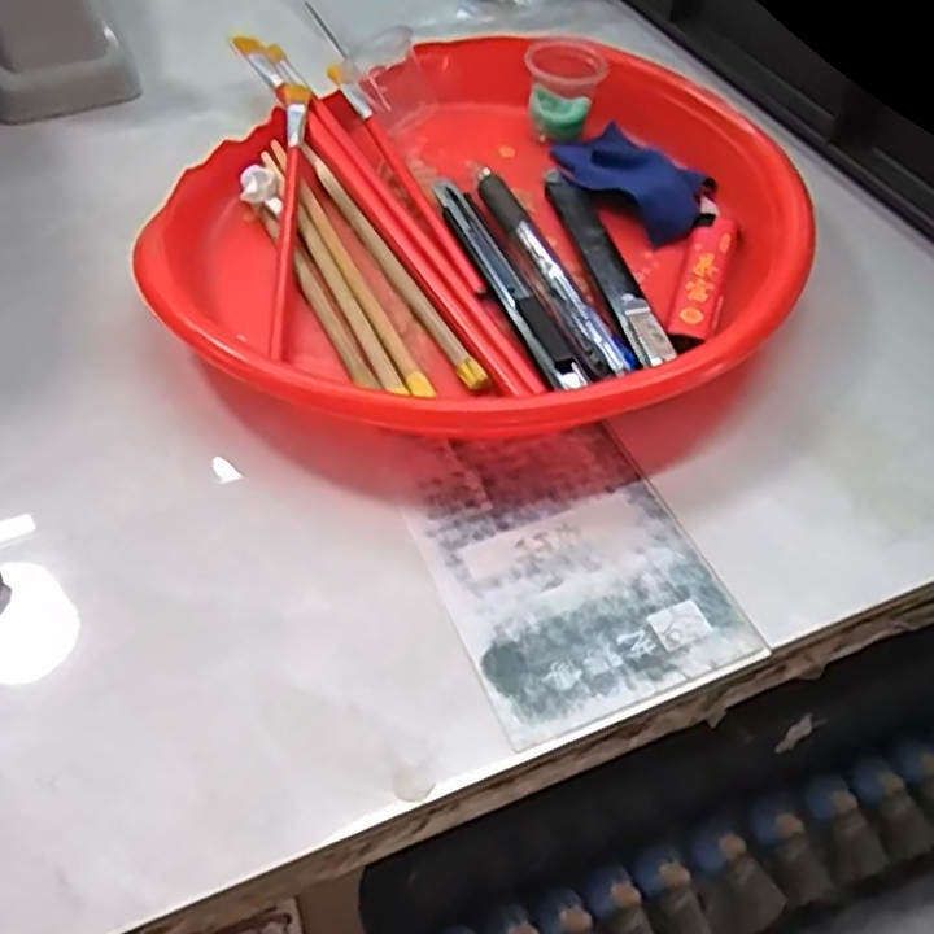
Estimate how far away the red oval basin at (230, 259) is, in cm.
35.3
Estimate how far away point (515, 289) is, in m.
0.337
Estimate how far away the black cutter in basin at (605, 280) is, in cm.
34.6
